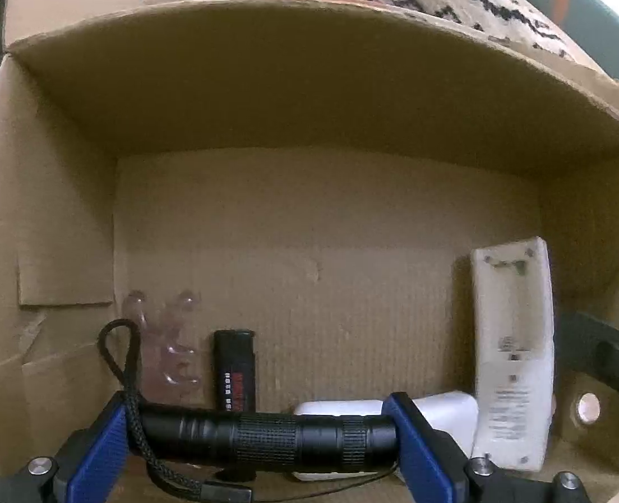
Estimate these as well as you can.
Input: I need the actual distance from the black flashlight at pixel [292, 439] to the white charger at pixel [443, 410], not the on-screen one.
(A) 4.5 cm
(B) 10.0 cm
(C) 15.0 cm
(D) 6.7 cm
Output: B
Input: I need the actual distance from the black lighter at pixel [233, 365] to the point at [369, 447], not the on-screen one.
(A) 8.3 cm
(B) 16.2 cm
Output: A
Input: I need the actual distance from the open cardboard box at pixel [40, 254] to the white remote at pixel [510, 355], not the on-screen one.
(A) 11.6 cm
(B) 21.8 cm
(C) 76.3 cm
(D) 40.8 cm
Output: B
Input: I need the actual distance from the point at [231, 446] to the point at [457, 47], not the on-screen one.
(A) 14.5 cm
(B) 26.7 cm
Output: A
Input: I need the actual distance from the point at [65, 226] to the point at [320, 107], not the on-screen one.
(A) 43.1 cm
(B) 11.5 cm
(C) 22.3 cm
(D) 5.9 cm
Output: B
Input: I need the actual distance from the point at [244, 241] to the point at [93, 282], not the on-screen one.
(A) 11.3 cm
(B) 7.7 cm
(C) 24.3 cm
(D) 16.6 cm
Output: B
